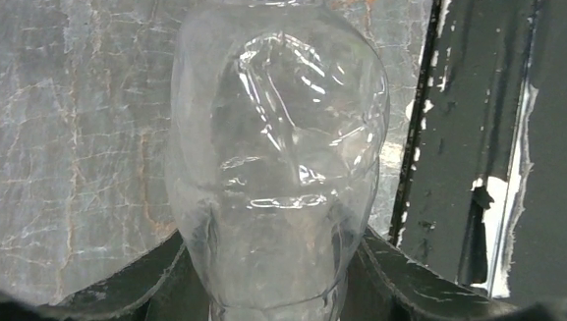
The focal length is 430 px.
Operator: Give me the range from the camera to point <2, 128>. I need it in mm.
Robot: Around 296 millimetres.
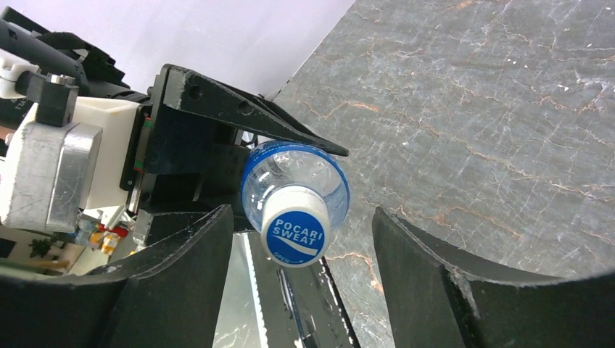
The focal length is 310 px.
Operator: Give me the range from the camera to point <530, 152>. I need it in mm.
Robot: Around 262 millimetres.
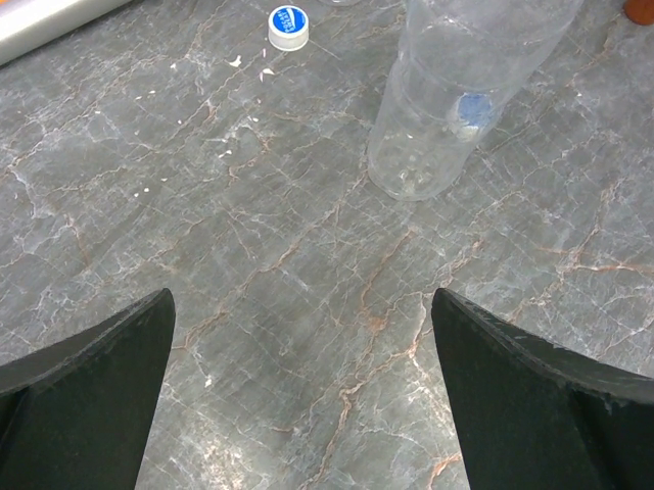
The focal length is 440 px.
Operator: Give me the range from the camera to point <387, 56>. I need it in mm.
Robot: Around 337 millimetres.
